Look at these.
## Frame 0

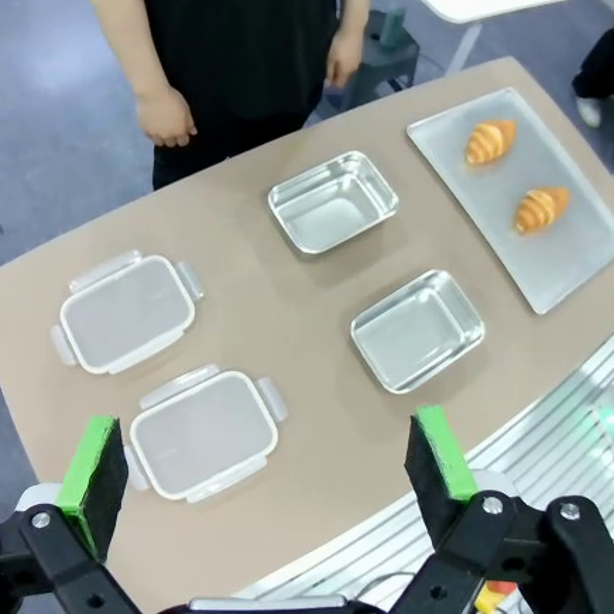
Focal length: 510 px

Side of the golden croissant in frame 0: right.
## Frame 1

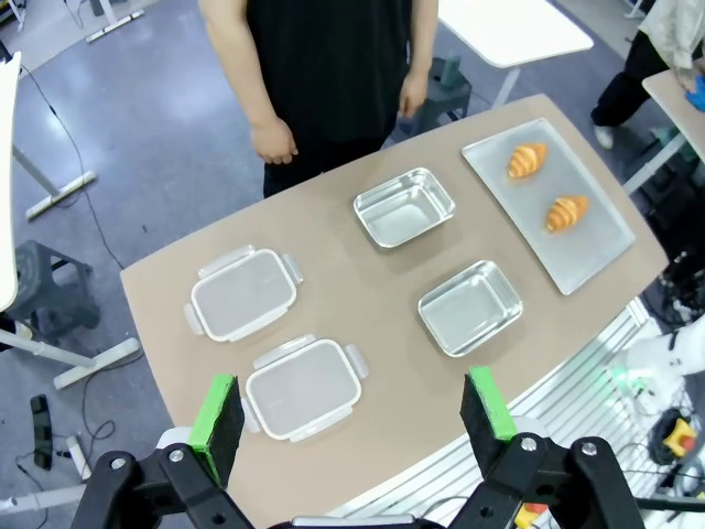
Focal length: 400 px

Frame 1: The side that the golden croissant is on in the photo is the right.
